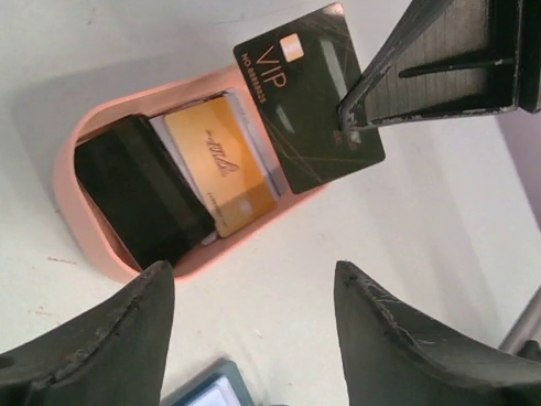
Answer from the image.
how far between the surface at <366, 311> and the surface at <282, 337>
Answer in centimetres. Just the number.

24

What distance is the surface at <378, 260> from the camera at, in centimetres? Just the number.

41

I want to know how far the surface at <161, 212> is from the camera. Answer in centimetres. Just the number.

28

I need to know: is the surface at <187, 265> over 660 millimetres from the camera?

No

